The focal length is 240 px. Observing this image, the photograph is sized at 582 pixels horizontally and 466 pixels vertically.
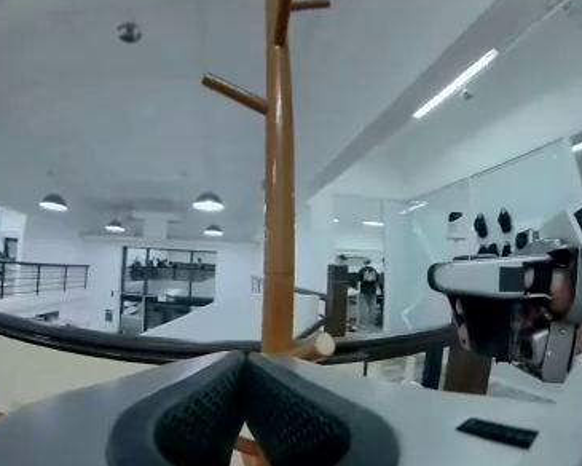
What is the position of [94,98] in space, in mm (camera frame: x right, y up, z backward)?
(-2744, 2017, -2486)

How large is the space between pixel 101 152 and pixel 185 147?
5.998ft

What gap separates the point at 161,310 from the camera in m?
5.639

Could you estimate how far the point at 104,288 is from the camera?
5.277 meters

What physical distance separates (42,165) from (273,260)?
6.385 metres

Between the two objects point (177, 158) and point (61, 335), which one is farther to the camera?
point (177, 158)

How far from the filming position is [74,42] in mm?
1571

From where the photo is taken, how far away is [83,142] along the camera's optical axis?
3355mm

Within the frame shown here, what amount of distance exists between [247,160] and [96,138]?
3.081 meters

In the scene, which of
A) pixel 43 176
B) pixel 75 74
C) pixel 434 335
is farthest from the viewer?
pixel 43 176

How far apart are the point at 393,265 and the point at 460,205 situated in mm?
1370

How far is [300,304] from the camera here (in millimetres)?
2233

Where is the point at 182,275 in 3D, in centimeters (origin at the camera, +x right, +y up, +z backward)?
(-281.0, -112.9, -581.0)

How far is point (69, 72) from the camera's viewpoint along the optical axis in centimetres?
191.8

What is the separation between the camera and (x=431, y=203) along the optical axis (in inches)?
137.22

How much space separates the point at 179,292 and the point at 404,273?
5208 millimetres

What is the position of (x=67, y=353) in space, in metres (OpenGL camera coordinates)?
(-0.548, -0.315, -0.407)

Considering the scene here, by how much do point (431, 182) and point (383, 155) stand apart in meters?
0.894

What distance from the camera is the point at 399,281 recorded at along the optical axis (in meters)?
3.837

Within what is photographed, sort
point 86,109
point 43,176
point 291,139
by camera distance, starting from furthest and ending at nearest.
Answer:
point 43,176 → point 86,109 → point 291,139

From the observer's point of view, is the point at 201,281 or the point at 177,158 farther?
the point at 201,281

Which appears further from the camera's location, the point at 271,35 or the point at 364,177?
the point at 364,177

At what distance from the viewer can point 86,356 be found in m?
0.423
